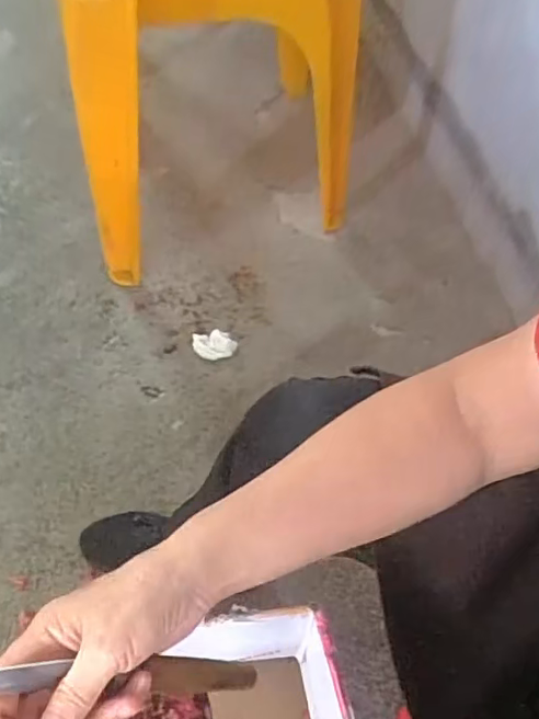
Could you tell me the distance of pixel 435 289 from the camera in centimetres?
111.7

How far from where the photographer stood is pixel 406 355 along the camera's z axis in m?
1.056

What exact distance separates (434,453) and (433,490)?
24 millimetres

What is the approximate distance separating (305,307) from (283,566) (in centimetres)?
74.1

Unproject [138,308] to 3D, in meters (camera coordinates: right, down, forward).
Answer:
(-0.221, -0.076, 1.074)

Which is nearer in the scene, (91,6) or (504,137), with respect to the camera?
(91,6)

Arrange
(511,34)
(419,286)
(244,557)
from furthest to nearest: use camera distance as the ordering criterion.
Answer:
(419,286), (511,34), (244,557)

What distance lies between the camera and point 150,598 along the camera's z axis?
0.317 meters

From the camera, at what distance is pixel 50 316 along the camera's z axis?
3.450 feet

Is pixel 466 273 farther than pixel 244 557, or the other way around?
pixel 466 273

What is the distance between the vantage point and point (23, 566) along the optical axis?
0.805 meters

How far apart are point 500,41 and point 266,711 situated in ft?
2.922

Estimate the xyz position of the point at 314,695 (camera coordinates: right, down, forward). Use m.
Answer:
(0.053, 0.377, 0.667)

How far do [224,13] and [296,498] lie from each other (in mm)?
732

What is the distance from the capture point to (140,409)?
3.193 feet

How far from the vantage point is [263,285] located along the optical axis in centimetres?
110.1

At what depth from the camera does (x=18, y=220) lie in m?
1.155

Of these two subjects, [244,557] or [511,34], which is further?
[511,34]

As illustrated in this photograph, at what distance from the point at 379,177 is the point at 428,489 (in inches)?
35.95

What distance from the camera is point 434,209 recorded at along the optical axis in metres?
1.258

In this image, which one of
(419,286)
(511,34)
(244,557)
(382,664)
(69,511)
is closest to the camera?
(244,557)

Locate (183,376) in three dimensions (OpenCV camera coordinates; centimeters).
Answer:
(-13.8, 3.3, 100.8)

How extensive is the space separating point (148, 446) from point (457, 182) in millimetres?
644
